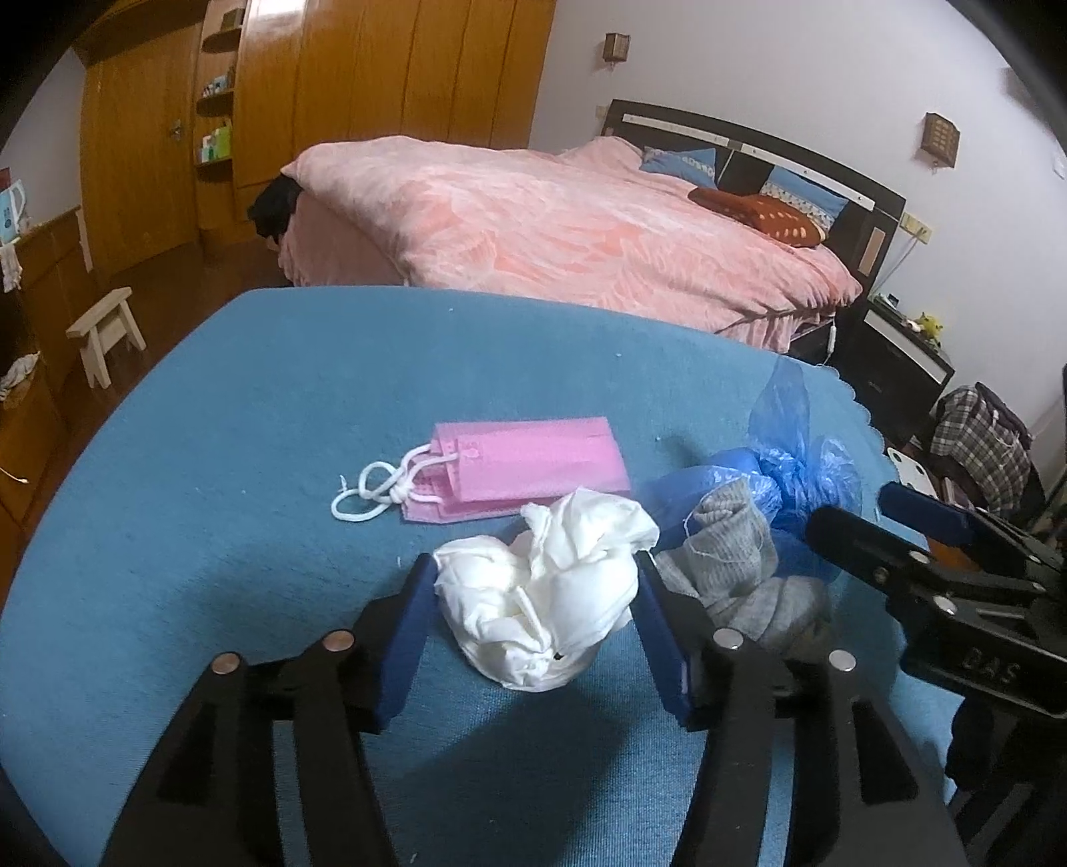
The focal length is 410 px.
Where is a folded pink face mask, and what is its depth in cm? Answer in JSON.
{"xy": [527, 467], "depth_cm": 15.6}
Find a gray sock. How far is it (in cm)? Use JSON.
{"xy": [741, 554], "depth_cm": 11.8}
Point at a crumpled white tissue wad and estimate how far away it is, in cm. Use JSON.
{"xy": [547, 594], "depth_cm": 10.0}
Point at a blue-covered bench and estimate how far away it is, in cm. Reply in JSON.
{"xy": [267, 434], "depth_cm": 17.1}
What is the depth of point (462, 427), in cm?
16.3
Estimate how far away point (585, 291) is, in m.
0.432
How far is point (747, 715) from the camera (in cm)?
5.1
